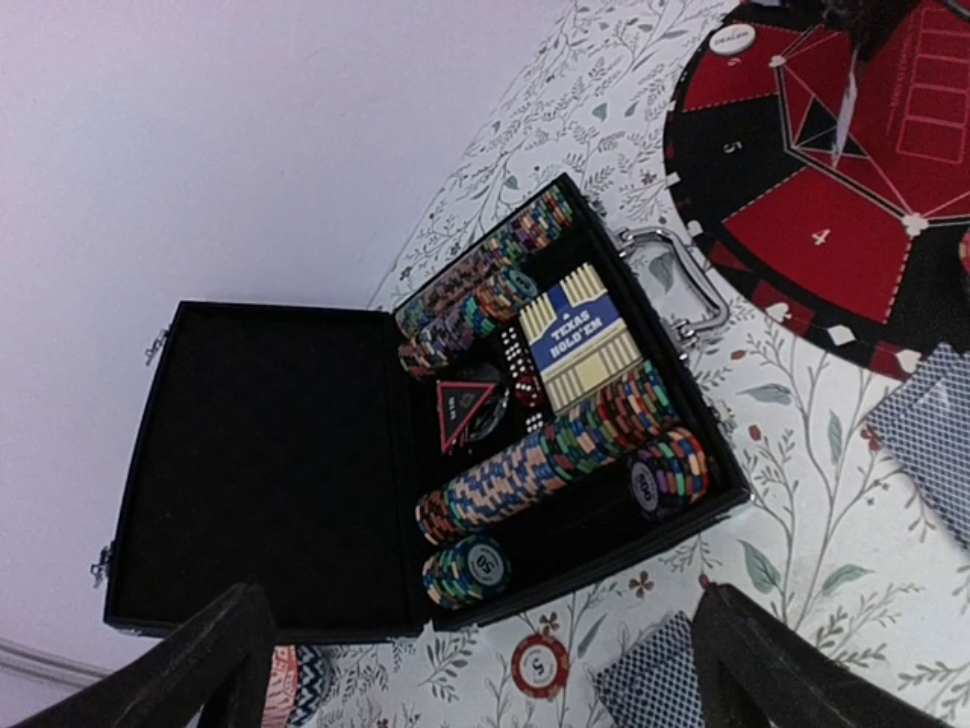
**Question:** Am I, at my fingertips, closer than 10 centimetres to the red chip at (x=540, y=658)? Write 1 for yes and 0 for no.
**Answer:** 0

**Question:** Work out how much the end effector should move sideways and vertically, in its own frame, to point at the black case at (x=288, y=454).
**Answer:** left: 14.4 centimetres, then down: 13.3 centimetres

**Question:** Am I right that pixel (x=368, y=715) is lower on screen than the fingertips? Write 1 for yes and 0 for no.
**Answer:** 1

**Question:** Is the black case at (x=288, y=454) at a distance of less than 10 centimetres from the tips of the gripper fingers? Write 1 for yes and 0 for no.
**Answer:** 0

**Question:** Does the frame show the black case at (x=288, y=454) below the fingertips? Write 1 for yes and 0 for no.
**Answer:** 0

